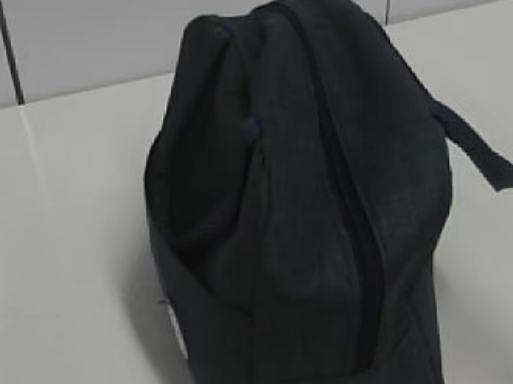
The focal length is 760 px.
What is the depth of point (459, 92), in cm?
62.4
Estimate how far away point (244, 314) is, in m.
0.34
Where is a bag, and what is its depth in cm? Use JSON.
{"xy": [297, 181], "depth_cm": 32.9}
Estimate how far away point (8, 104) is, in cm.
65.1
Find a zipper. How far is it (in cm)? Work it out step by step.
Position in the image: (366, 251)
Edge pixels: (298, 17), (376, 350)
Span in the image = sqrt((376 - 298)^2 + (350 - 17)^2) = 342 px
Real span ≈ 15.9 cm
Distance = focal length * real span / span in the image = 760 * 15.9 / 342 = 35.3 cm
